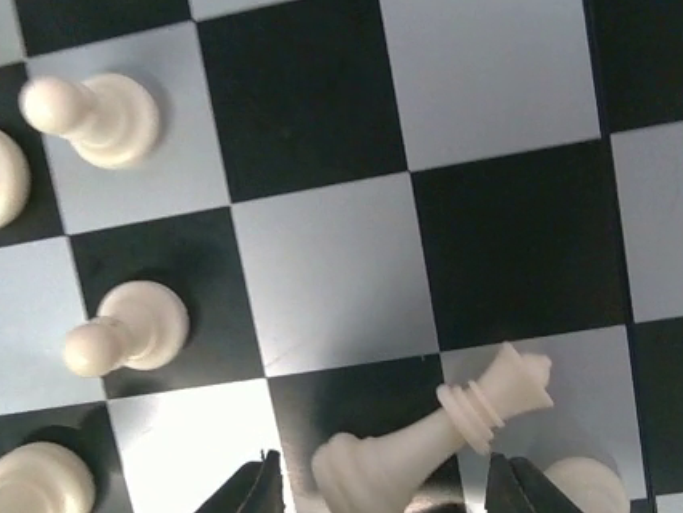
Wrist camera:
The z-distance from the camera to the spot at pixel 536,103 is ten centimetres.
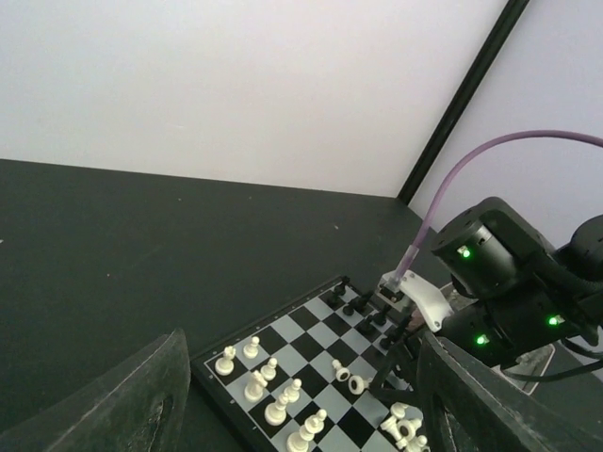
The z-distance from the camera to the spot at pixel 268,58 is sixty-five centimetres.
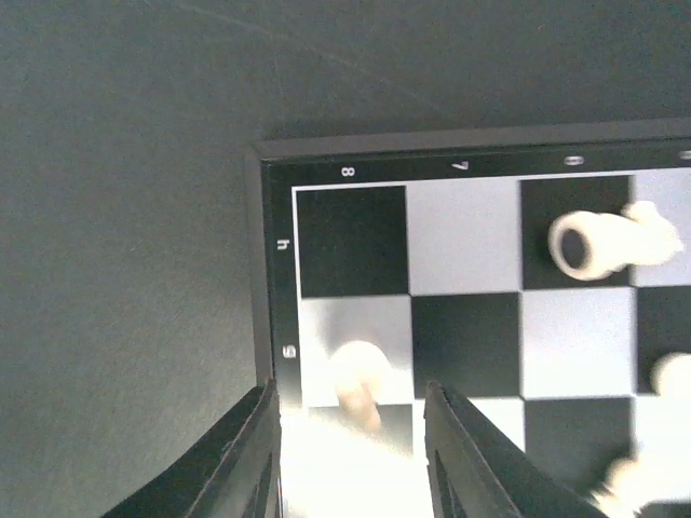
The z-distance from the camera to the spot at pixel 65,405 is fifteen centimetres.
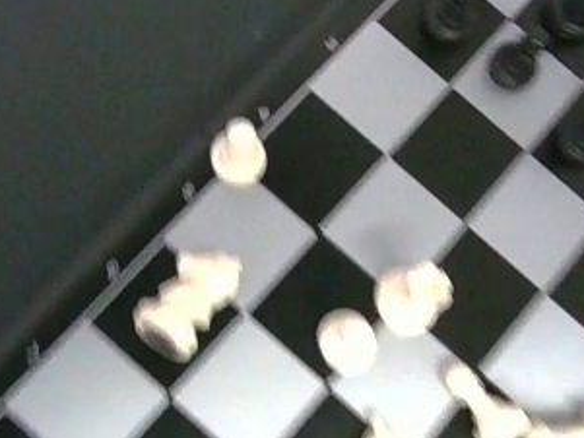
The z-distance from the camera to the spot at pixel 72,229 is twenty-three centimetres.
